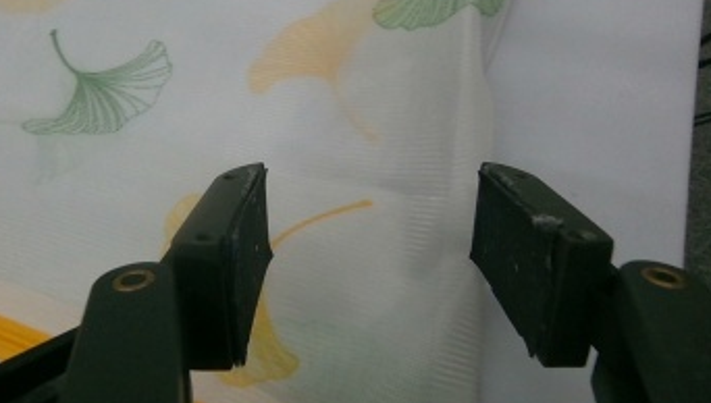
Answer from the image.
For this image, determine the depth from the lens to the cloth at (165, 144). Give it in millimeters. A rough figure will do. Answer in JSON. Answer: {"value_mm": 148}
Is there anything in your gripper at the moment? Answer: No, it looks empty.
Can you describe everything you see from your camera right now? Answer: My two dark gripper fingers are open above a pale, thin sheet printed with green, yellow and orange ginkgo leaves. To the right of the sheet is a plain whitish surface, with a dark grey area beyond its edge. Something bright orange-yellow shows at the lower left.
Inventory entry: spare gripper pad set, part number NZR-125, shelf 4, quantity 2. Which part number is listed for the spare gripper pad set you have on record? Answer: NZR-125
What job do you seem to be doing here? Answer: Unclear; possibly handling the leaf-patterned sheet.
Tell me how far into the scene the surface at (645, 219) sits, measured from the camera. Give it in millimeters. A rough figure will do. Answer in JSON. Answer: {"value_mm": 119}
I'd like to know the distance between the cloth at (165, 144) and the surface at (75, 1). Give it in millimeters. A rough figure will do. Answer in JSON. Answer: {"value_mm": 86}
